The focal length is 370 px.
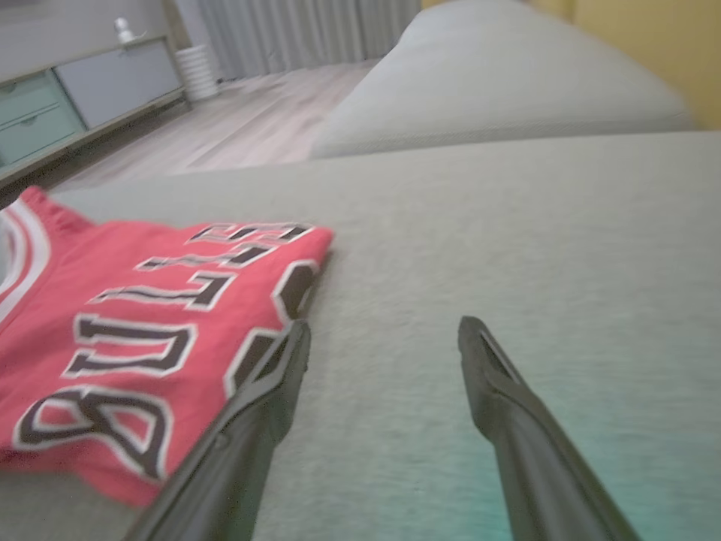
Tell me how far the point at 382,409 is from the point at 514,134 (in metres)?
0.47

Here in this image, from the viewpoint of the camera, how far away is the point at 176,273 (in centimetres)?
18.0

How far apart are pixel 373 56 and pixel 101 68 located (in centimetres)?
207.7

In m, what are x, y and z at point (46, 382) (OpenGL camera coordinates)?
(-0.123, -0.044, -0.144)

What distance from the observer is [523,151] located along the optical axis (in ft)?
1.02

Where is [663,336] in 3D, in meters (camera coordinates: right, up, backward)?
(0.122, -0.026, -0.140)

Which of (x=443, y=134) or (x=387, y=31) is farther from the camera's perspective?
(x=387, y=31)

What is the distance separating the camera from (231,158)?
5.727 feet

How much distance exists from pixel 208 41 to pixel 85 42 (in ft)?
4.30

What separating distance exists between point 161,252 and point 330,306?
97mm

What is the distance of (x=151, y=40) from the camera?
8.263 ft

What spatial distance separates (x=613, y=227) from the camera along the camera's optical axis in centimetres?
19.9

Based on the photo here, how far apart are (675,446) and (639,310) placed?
61mm

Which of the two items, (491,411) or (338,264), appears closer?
(491,411)

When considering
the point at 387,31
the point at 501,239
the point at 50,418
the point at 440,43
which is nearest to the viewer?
the point at 50,418

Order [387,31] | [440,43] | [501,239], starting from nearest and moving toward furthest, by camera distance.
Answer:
[501,239] → [440,43] → [387,31]

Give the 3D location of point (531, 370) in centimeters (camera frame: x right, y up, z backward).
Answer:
(6.7, -3.9, -13.9)

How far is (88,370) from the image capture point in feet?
0.47

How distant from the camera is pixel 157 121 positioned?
2801 mm

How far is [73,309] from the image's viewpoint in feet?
0.54

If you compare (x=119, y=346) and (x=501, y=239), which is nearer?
(x=119, y=346)

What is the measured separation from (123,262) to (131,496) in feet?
0.40

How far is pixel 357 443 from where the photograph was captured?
0.13 meters
